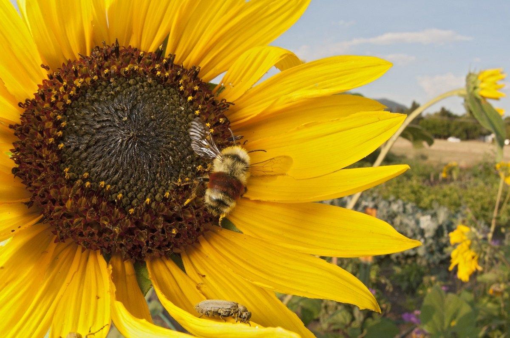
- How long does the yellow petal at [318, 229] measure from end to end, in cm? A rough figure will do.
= 4
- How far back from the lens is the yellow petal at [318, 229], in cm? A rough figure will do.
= 15
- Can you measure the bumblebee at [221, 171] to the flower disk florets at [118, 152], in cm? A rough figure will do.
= 2
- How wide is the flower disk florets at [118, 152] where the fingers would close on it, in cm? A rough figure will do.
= 4
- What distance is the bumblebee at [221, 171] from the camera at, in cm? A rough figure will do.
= 15
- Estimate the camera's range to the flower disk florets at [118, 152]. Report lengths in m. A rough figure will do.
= 0.15
